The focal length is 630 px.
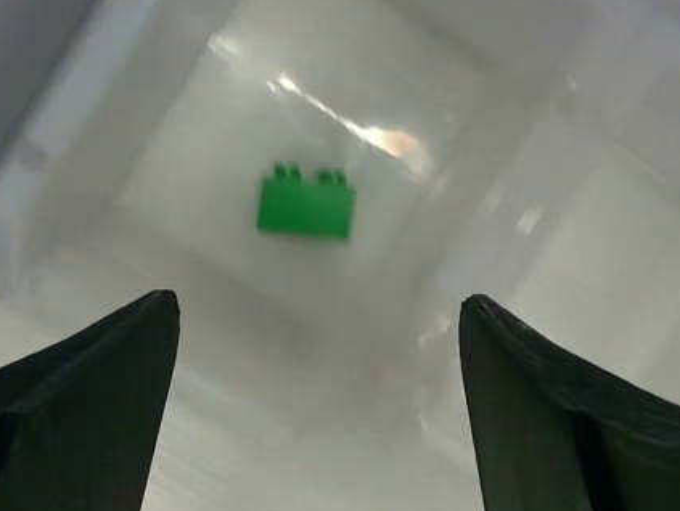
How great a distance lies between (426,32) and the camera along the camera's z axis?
235 millimetres

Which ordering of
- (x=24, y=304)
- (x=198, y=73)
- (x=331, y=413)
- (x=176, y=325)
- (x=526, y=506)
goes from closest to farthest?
(x=526, y=506), (x=176, y=325), (x=24, y=304), (x=198, y=73), (x=331, y=413)

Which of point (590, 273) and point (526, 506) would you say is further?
point (590, 273)

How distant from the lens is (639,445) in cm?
6.2

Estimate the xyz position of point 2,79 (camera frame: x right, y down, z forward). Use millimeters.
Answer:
(-126, -65, 229)

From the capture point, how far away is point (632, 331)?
0.258 metres

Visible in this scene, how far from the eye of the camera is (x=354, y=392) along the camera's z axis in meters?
0.252

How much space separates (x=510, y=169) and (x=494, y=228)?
1.7 centimetres

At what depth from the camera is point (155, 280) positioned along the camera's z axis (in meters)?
0.241

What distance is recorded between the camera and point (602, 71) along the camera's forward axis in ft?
0.544

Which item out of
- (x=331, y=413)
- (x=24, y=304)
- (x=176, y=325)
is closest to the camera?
(x=176, y=325)

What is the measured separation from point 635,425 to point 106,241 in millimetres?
206

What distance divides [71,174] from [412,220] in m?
0.127

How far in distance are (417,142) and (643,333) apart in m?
0.123

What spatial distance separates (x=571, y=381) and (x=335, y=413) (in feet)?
0.561

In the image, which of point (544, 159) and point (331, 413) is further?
point (331, 413)

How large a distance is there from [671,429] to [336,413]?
0.624 ft

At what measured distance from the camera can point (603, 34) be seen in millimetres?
164

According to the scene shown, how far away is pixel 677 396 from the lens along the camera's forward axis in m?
0.261

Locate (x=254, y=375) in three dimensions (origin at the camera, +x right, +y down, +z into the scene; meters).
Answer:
(-0.033, 0.047, 0.249)

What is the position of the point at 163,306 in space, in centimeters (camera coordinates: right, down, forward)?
(-3.9, 1.1, 13.9)

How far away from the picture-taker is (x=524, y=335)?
114 mm

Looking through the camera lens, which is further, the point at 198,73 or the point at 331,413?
the point at 331,413
